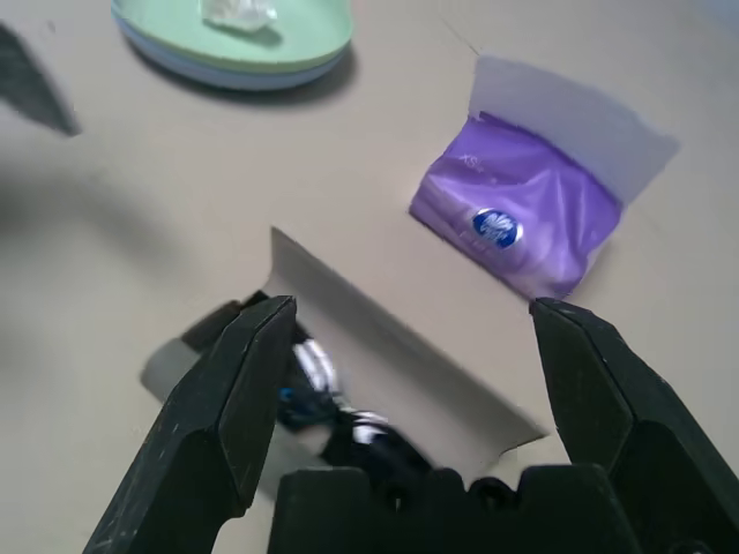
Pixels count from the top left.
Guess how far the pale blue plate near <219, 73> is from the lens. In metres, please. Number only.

0.318

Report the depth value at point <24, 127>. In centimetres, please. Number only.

28.2

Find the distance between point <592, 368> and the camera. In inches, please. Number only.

3.6

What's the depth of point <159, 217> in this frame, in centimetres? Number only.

26.8

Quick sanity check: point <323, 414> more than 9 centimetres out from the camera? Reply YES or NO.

YES.

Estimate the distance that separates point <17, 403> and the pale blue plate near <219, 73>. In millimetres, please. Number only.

237

